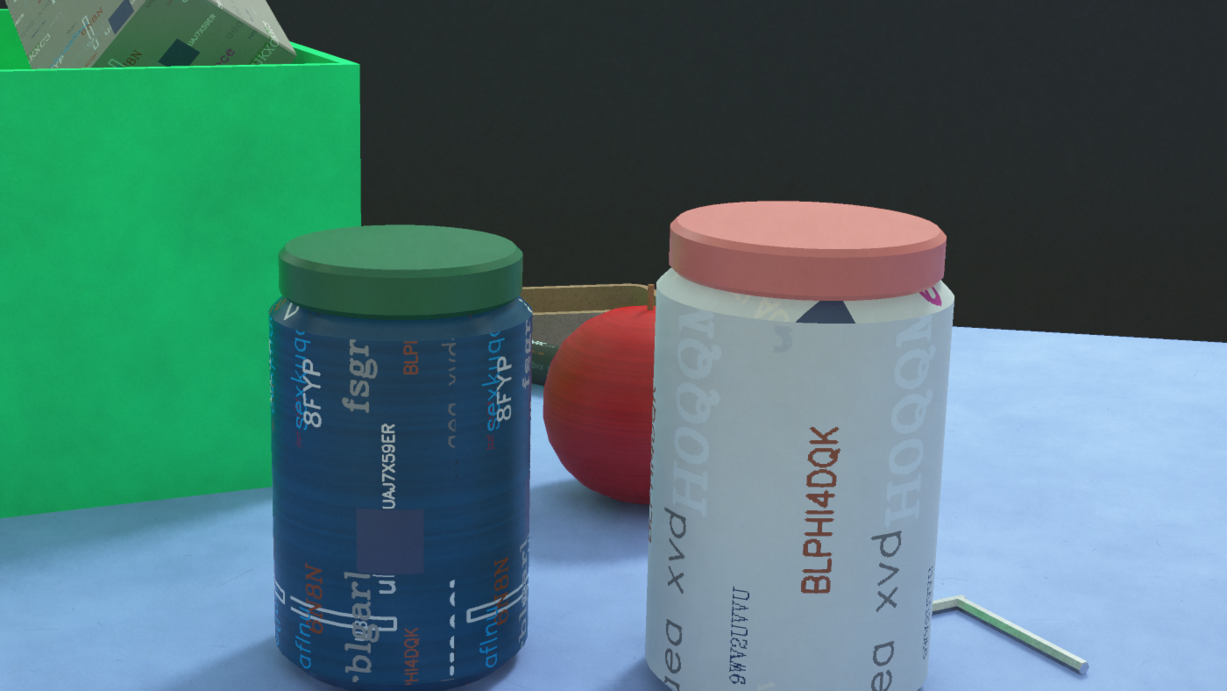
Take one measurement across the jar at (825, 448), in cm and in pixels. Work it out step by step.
Actual size ≈ 8.6 cm
Edge pixels: (651, 443), (942, 452)
Size in the image = √((942 - 651)² + (452 - 443)²) = 291 px
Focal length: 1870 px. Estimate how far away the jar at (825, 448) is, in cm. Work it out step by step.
Distance = focal length · actual size / size in the image = 1870 · 8.6 / 291 = 55.3 cm
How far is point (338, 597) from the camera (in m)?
0.56
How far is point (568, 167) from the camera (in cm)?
124.8
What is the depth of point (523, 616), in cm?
59.4
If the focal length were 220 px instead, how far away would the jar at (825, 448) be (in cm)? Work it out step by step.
Distance = focal length · actual size / size in the image = 220 · 8.6 / 291 = 6.5 cm
